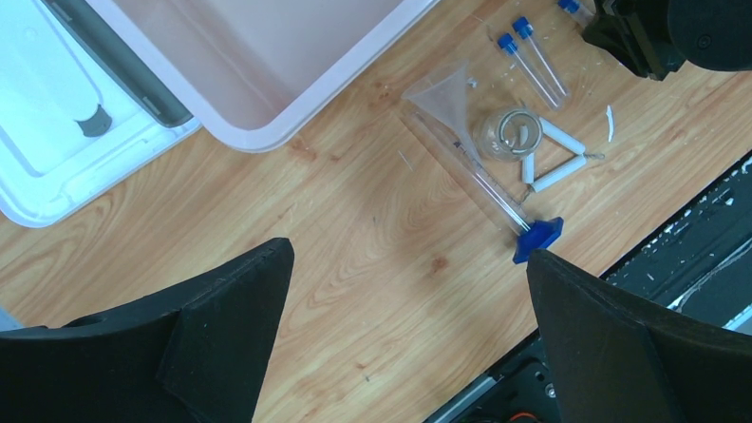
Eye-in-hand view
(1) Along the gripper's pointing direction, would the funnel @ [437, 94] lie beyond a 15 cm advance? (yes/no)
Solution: Yes
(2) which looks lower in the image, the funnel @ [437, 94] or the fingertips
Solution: The fingertips are lower in the image.
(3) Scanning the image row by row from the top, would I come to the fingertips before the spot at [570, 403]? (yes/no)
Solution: Yes.
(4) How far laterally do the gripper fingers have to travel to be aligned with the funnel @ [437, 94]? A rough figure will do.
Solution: It comes to 2 cm right.
